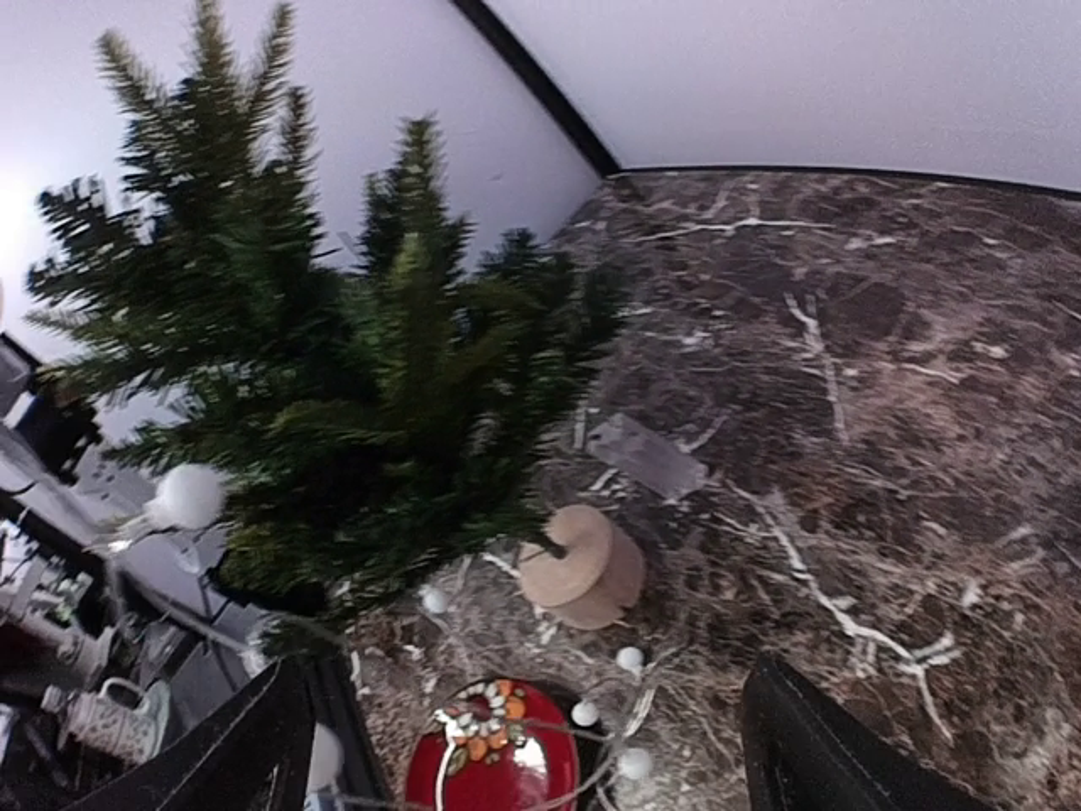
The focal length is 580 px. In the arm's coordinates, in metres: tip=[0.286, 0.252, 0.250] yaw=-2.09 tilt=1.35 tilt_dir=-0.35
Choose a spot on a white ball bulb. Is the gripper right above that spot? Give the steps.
White ball bulb: pixel (635, 761)
Spot straight below the gripper: (815, 797)
Error right in the picture ≈ -0.102 m
Error up in the picture ≈ 0.048 m
Picture right, in the arm's axes = (cos(yaw), sin(yaw)) = (cos(-2.09), sin(-2.09)) = (-0.496, -0.868)
Picture up, in the arm's axes = (-sin(yaw), cos(yaw)) = (0.868, -0.496)
Move = error right × picture right + error up × picture up = -0.102 × (-0.496, -0.868) + 0.048 × (0.868, -0.496) = (0.092, 0.065) m
New position = tip + move = (0.286, 0.252) + (0.092, 0.065) = (0.378, 0.317) m
Distance to move = √(0.092² + 0.065²) = 0.113 m
Lined up (within 0.02 m)? 0.113 ≥ 0.02, so no
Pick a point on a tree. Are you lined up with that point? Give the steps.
Tree: pixel (377, 404)
Spot straight below the gripper: (815, 797)
Error right in the picture ≈ -0.075 m
Error up in the picture ≈ 0.131 m
Picture right, in the arm's axes = (cos(yaw), sin(yaw)) = (cos(-2.09), sin(-2.09)) = (-0.496, -0.868)
Picture up, in the arm's axes = (-sin(yaw), cos(yaw)) = (0.868, -0.496)
Move = error right × picture right + error up × picture up = -0.075 × (-0.496, -0.868) + 0.131 × (0.868, -0.496) = (0.151, 0.000) m
New position = tip + move = (0.286, 0.252) + (0.151, 0.000) = (0.437, 0.252) m
Distance to move = √(0.151² + 0.000²) = 0.151 m
Lined up (within 0.02 m)? 0.151 ≥ 0.02, so no
